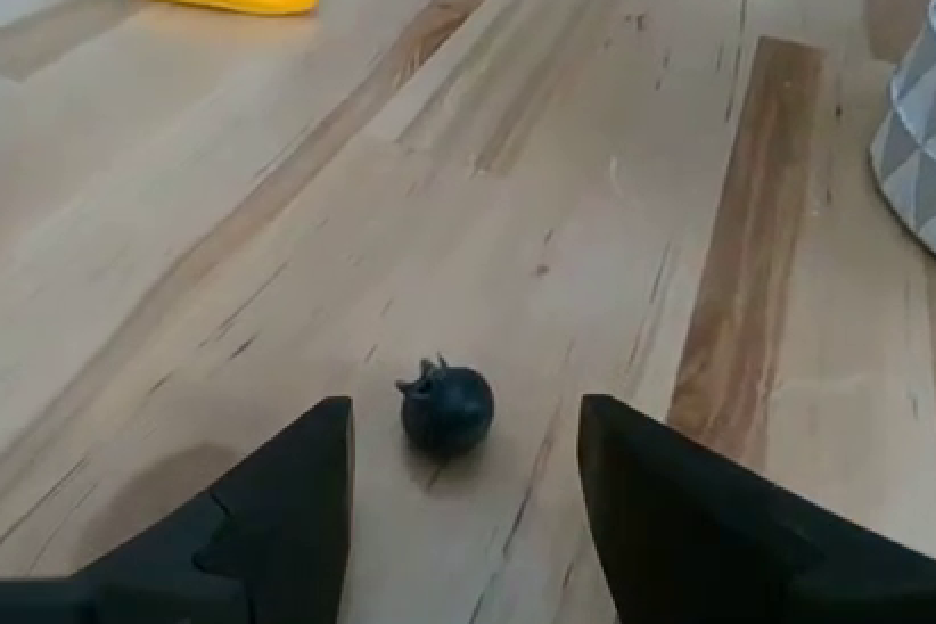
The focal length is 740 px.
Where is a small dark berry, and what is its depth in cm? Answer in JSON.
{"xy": [447, 411], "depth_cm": 11.4}
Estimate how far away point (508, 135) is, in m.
0.19
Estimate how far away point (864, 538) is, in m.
0.07
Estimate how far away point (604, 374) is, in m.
0.13
